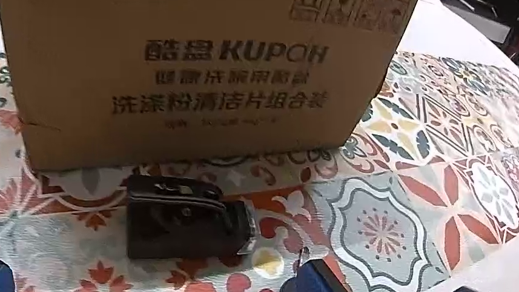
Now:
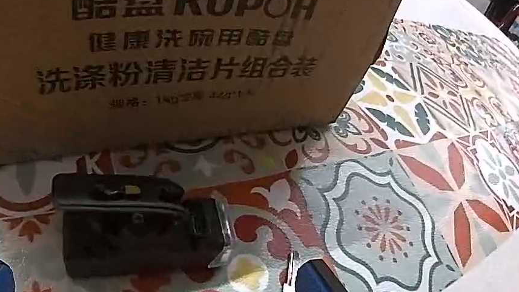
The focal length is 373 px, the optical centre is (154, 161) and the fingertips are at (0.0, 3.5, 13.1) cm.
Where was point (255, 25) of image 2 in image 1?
[279, 67]
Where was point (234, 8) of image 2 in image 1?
[263, 55]
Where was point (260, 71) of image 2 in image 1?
[282, 103]
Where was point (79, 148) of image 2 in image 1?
[135, 159]
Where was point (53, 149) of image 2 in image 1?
[115, 159]
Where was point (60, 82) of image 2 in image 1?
[129, 106]
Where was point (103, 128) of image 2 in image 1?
[157, 144]
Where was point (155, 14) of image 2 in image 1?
[205, 59]
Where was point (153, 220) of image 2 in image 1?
[199, 214]
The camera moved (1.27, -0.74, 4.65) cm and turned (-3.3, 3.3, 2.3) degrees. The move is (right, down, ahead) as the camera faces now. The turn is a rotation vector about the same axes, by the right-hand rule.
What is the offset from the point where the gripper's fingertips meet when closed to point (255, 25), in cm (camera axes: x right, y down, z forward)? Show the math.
Match in image 1: (279, 67)
Lens distortion: too large to triangulate
Depth by eye ≈ 14.5 cm
Right of the camera ≈ 4.2 cm
Down from the camera ≈ -5.7 cm
From the fingertips = (right, down, depth) - fingertips = (4.2, -5.7, 14.5) - (0.0, 3.5, 13.1) = (4.2, -9.2, 1.4) cm
Would the fingertips close on that exact spot? no
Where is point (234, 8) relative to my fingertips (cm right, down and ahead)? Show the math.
Match in image 1: (263, 55)
Lens distortion: too large to triangulate
Depth by eye ≈ 13.7 cm
Right of the camera ≈ 3.2 cm
Down from the camera ≈ -6.1 cm
From the fingertips = (right, down, depth) - fingertips = (3.2, -6.1, 13.7) - (0.0, 3.5, 13.1) = (3.2, -9.6, 0.6) cm
Would the fingertips close on that exact spot? no
